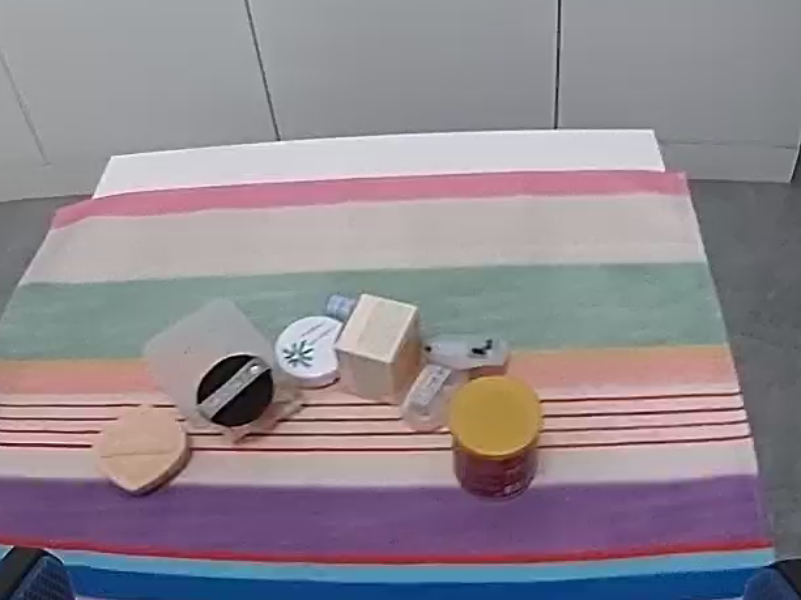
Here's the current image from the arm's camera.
Which side edge of the frame is the black round compact farthest from: right or left? right
Would tapping the black round compact from the right move it closer to the middle of the image? no
Moving sideways at a steady speed, the peach puff would exit the picture slowest by heading which way, left or right? right
Suppose the photo fades out column by column, beginning on the right. Is the peach puff gone before the middle of the picture? no
